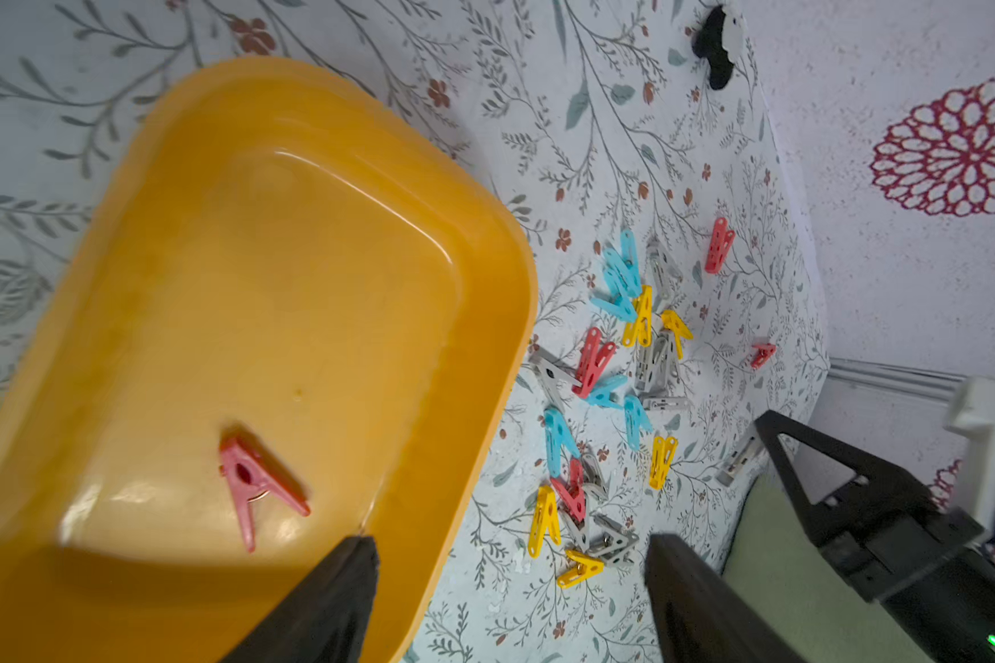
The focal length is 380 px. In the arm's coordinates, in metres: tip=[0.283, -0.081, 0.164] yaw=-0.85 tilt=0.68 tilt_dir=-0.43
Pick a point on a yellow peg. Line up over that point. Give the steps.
Yellow peg: pixel (545, 519)
Spot straight below the gripper: (358, 386)
Error right in the image ≈ 0.138 m
Error up in the image ≈ -0.137 m
Image right, in the arm's axes = (cos(yaw), sin(yaw)) = (cos(-0.85), sin(-0.85)) = (0.660, -0.751)
Image up, in the arm's axes = (-sin(yaw), cos(yaw)) = (0.751, 0.660)
Move = error right × image right + error up × image up = 0.138 × (0.660, -0.751) + (-0.137) × (0.751, 0.660) = (-0.012, -0.194) m
Target = tip + move = (0.283, -0.081) + (-0.012, -0.194) = (0.271, -0.275) m
Distance to move = √((-0.012)² + (-0.194)²) = 0.194 m
Lined up to begin with (within 0.02 m)? 0.194 ≥ 0.02, so no
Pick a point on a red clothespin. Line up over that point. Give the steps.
Red clothespin: pixel (724, 236)
Spot straight below the gripper: (358, 386)
Error right in the image ≈ 0.402 m
Error up in the image ≈ 0.086 m
Image right, in the arm's axes = (cos(yaw), sin(yaw)) = (cos(-0.85), sin(-0.85)) = (0.660, -0.751)
Image up, in the arm's axes = (-sin(yaw), cos(yaw)) = (0.751, 0.660)
Move = error right × image right + error up × image up = 0.402 × (0.660, -0.751) + 0.086 × (0.751, 0.660) = (0.330, -0.245) m
Target = tip + move = (0.283, -0.081) + (0.330, -0.245) = (0.613, -0.326) m
Distance to move = √(0.330² + (-0.245)²) = 0.411 m
Lined up to begin with (within 0.02 m)? 0.411 ≥ 0.02, so no
